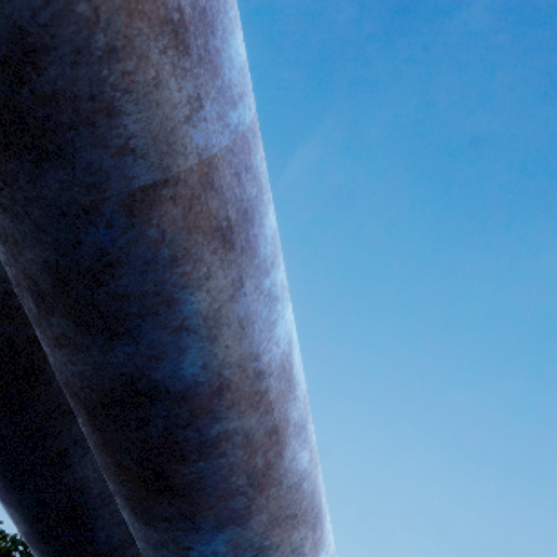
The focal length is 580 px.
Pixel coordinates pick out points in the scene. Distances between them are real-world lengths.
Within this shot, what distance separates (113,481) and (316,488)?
566mm

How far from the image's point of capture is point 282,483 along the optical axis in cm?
149

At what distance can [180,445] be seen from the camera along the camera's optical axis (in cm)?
126

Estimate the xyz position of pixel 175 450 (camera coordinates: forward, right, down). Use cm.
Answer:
(127, -23, 36)

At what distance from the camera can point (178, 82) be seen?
2.84 ft

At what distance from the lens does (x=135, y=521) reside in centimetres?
153

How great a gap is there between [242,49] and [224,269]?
405 millimetres

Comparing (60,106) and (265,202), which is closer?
(60,106)

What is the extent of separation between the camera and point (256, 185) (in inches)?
43.4

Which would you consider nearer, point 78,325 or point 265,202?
point 78,325

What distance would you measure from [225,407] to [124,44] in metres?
0.76

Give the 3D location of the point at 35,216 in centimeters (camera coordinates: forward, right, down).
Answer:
(92, -40, -10)

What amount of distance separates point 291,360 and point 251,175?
498 mm

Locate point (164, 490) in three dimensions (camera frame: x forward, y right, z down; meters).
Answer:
(1.35, -0.26, 0.47)

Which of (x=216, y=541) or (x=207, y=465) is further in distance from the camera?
(x=216, y=541)

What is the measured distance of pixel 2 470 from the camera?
1993mm

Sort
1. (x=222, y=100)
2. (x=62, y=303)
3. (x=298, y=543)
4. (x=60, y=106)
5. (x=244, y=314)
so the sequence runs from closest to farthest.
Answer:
(x=60, y=106), (x=222, y=100), (x=62, y=303), (x=244, y=314), (x=298, y=543)

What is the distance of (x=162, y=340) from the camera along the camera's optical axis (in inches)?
42.8

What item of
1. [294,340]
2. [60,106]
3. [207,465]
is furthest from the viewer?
[294,340]

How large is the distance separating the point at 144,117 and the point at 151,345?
0.44 m

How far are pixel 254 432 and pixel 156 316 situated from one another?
16.6 inches

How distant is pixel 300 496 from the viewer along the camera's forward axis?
1584mm

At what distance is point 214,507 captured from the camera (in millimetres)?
1395
